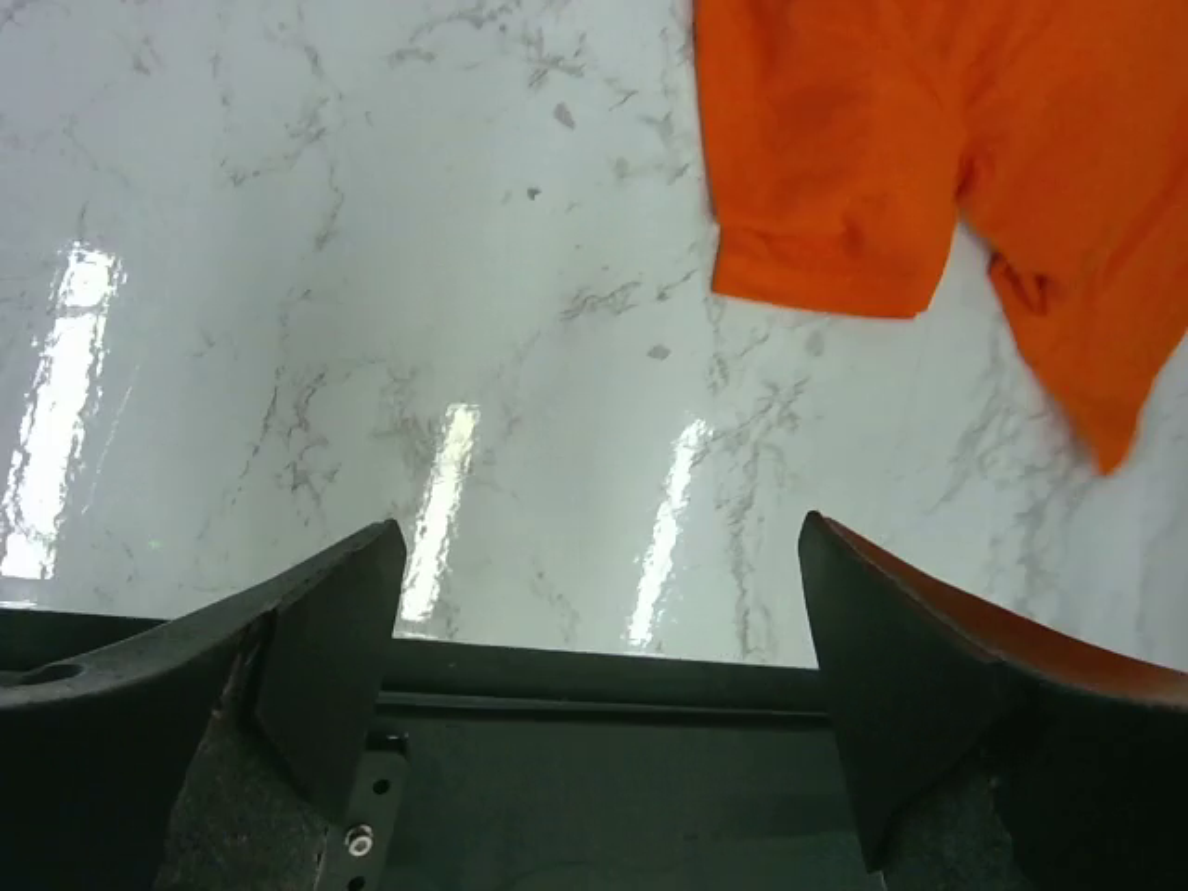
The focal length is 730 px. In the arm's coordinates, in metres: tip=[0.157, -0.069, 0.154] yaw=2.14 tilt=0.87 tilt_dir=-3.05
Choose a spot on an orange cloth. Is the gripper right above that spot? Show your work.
Orange cloth: pixel (864, 119)
Going straight down, the gripper lands at: (417, 452)
Error right in the picture ≈ 0.209 m
Error up in the picture ≈ 0.145 m
Picture right, in the arm's axes = (cos(yaw), sin(yaw)) = (cos(2.14), sin(2.14)) = (-0.539, 0.842)
Picture up, in the arm's axes = (-sin(yaw), cos(yaw)) = (-0.842, -0.539)
Move = error right × picture right + error up × picture up = 0.209 × (-0.539, 0.842) + 0.145 × (-0.842, -0.539) = (-0.235, 0.098) m
Goal = tip + move = (0.157, -0.069) + (-0.235, 0.098) = (-0.078, 0.029) m
Length of the move = √((-0.235)² + 0.098²) = 0.255 m
Lined up (within 0.02 m)? 0.255 ≥ 0.02, so no
